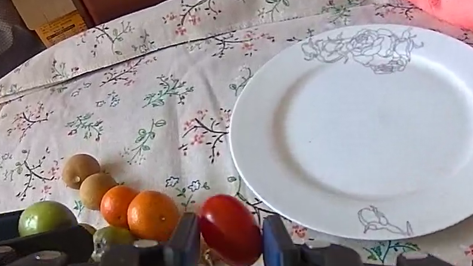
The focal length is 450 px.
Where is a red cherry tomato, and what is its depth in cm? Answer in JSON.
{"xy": [229, 229], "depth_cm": 13.7}
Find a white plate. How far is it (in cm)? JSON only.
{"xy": [365, 131], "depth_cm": 29.5}
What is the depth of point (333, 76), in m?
0.34
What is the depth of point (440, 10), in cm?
37.0
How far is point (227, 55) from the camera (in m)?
0.41
